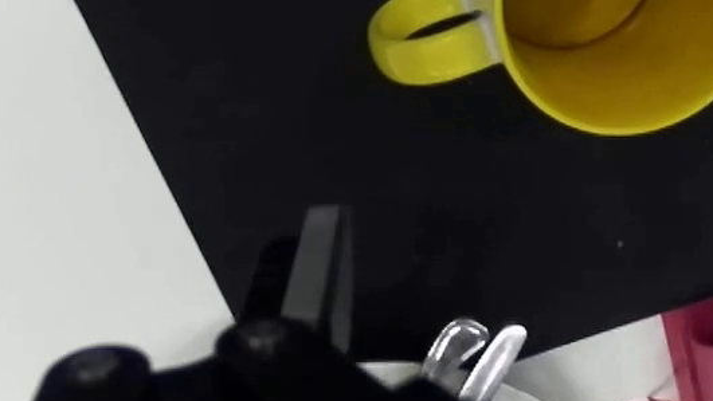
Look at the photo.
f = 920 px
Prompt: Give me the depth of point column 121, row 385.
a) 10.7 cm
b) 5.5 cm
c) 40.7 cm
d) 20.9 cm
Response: a

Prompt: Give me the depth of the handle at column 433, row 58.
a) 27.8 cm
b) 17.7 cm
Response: a

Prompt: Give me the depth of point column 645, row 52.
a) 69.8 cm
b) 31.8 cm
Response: b

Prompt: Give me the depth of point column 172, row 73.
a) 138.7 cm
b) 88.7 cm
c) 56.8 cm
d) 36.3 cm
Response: d

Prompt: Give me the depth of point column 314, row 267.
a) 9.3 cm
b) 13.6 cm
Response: b

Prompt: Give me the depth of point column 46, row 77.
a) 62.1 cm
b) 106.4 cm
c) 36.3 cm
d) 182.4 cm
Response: c

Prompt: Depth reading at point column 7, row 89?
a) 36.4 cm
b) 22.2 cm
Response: a

